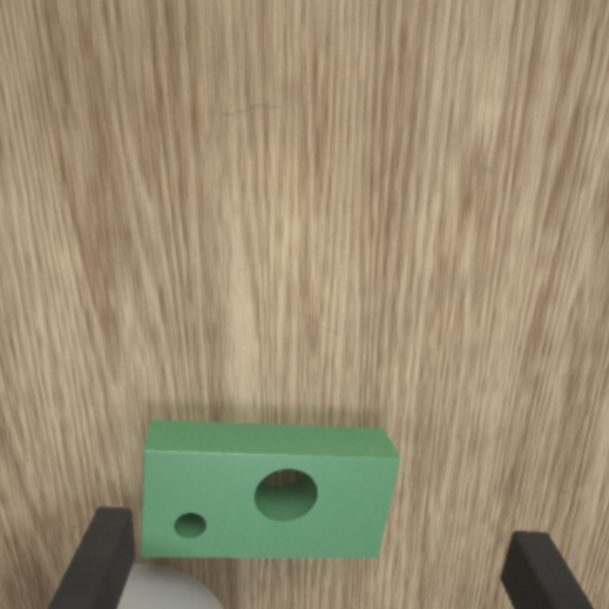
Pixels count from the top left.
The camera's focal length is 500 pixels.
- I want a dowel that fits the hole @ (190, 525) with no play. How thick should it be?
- 1.3 centimeters
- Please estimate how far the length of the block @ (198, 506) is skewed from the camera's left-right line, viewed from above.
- 7°
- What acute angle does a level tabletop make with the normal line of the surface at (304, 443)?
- 0°
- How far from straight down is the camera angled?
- 21°
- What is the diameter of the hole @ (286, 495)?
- 2.6 centimeters
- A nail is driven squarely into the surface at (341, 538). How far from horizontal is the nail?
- 90°
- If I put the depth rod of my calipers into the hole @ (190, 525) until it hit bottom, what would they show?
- 1.3 centimeters
